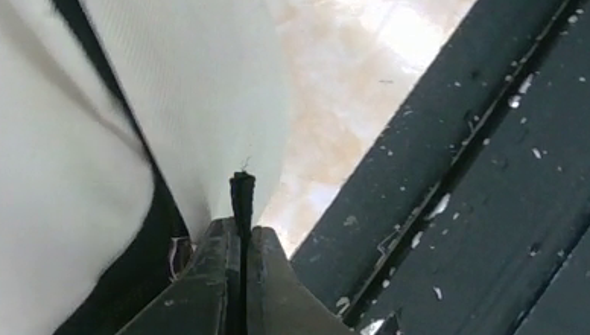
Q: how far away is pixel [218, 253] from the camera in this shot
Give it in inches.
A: 4.7 in.
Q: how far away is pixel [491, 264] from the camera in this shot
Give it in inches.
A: 12.0 in.
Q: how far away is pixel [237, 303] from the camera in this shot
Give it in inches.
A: 4.0 in.
